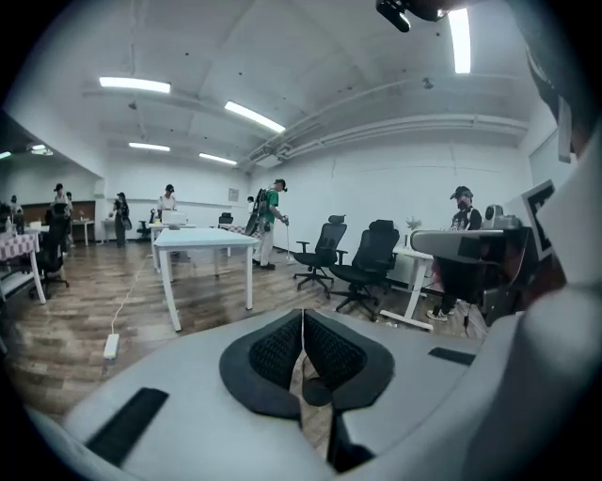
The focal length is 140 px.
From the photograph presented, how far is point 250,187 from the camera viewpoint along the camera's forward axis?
5.788 m

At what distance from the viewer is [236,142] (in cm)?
364.7

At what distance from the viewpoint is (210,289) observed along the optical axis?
1.579 metres

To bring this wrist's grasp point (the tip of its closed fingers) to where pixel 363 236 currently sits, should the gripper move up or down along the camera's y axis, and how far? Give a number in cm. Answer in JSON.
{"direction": "up", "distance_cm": 10.8}

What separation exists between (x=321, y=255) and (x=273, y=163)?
3617 millimetres

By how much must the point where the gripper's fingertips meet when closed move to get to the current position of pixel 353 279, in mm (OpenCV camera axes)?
(487, 327, 1189)

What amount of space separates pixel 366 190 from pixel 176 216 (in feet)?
11.900

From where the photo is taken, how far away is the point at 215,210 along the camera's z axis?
507.4 cm

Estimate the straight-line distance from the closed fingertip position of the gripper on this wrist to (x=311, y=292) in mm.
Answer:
1874

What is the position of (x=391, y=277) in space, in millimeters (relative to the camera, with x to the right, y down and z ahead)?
(1634, 683, 2287)

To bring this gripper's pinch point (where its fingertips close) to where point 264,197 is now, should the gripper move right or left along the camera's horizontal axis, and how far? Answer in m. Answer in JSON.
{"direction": "left", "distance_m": 0.684}

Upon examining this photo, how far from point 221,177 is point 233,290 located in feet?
16.625

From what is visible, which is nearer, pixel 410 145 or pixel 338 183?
pixel 410 145

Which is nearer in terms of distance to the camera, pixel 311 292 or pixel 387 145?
pixel 311 292

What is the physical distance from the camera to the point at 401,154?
2.065m

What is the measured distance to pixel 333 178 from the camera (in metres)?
3.119

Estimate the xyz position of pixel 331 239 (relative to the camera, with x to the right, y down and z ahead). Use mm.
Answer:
(467, -17, 2199)

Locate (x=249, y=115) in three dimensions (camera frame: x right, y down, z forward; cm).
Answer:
(-91.3, -220.1, 192.5)

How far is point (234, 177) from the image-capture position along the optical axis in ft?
17.318

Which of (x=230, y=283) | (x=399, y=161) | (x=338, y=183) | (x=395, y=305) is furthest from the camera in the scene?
(x=338, y=183)

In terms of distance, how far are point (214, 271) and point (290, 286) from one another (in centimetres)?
132.0

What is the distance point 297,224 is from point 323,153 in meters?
2.004

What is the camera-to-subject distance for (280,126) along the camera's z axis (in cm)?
230.0

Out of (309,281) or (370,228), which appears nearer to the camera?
(370,228)

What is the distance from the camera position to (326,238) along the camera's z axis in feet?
7.504

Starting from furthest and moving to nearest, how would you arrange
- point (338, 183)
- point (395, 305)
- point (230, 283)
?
point (338, 183)
point (230, 283)
point (395, 305)

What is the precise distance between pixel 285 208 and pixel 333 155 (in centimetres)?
203.1
